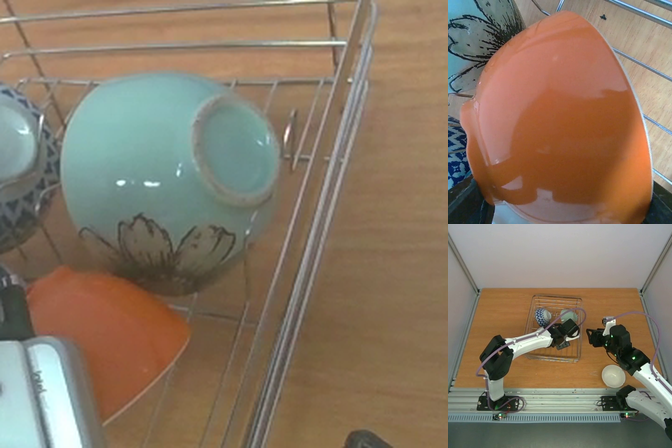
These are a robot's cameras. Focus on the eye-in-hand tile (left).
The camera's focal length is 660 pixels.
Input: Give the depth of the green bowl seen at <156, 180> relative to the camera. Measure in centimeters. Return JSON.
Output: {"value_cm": 29.4}
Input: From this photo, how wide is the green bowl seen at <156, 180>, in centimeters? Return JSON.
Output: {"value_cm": 10.1}
